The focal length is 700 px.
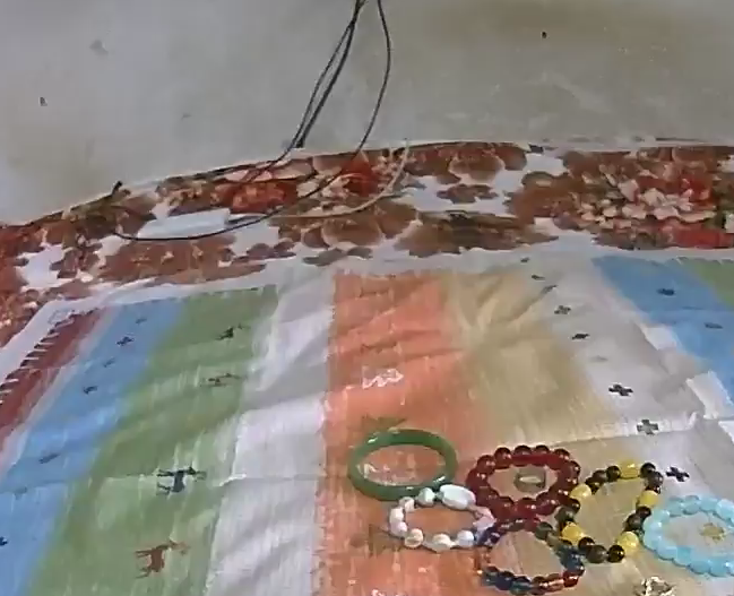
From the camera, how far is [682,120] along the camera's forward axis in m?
1.170

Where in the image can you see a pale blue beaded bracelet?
(700, 533)

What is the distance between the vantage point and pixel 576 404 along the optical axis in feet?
1.649

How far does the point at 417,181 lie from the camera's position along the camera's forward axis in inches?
43.79

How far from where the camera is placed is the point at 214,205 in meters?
1.120

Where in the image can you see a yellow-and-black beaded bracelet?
[614, 511]

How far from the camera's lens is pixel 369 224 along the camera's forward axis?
3.279ft

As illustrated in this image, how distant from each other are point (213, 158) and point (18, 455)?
2.506ft

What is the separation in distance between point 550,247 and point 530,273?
0.107 meters

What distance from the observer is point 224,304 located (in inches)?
31.13

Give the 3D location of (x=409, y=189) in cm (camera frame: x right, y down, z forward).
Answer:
(6.4, -17.3, 109.6)

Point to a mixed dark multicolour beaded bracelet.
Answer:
[532, 561]

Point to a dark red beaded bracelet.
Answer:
(523, 481)

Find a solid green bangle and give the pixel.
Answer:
(404, 463)

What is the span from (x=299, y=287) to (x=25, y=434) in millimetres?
357

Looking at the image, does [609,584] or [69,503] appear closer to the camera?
[609,584]

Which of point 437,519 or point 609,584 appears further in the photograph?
point 437,519

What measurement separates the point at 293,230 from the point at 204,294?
22.2 cm

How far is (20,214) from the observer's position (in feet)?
3.969

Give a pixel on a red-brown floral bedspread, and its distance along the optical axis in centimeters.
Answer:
[590,190], 104.4 centimeters

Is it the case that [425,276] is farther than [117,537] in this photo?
Yes

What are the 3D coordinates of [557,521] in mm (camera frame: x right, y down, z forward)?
(112, 131, 385)

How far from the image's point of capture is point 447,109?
3.853ft
